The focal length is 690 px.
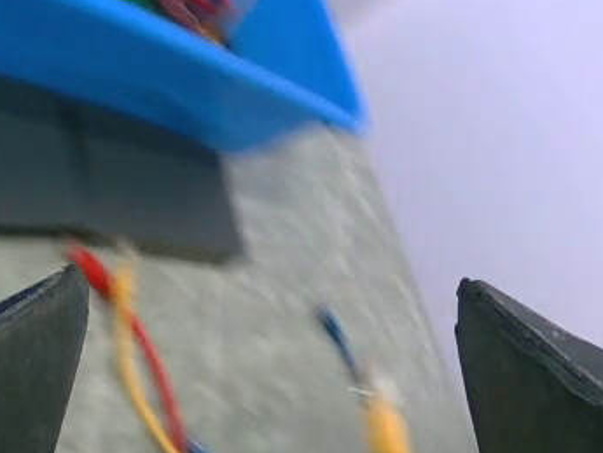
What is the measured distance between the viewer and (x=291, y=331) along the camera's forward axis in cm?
61.0

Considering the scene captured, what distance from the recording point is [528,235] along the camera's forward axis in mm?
852

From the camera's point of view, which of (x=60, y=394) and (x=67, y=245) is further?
(x=67, y=245)

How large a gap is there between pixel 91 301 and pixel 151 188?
0.097m

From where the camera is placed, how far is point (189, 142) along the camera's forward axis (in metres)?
0.555

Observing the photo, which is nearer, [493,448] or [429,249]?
[493,448]

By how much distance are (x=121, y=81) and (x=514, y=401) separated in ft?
1.308

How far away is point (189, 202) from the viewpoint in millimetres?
522

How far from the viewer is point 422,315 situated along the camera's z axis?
0.871m

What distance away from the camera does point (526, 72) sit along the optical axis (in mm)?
871

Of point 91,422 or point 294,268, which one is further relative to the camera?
point 294,268

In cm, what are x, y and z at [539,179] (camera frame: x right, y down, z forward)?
(29.6, -5.9, 85.2)

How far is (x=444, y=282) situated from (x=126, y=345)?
21.56 inches

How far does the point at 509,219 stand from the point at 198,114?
19.22 inches

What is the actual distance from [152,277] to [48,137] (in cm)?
12.4

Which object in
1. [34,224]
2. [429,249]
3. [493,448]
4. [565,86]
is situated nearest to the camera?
[493,448]

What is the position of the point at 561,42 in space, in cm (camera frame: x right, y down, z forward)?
(32.7, -23.0, 85.2)

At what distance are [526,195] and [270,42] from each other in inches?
15.36

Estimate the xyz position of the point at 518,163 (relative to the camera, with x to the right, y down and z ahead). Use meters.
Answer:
(0.275, -0.080, 0.867)

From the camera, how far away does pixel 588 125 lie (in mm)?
826

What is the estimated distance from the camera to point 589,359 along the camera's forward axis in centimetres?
9.8

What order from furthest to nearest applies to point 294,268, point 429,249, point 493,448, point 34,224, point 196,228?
point 429,249 > point 294,268 > point 196,228 > point 34,224 > point 493,448

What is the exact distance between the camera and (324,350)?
2.109 ft
